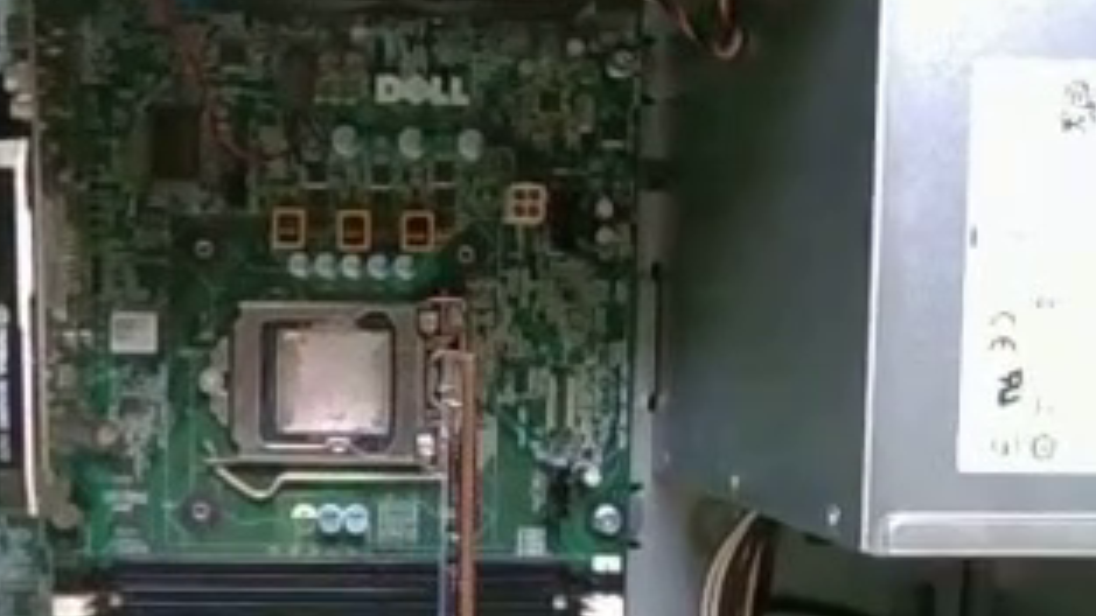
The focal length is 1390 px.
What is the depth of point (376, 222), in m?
0.398
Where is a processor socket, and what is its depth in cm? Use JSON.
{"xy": [323, 376], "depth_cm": 39.5}
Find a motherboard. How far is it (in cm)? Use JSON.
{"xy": [127, 253], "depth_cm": 39.5}
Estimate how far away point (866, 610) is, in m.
0.423
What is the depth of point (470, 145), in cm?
38.9
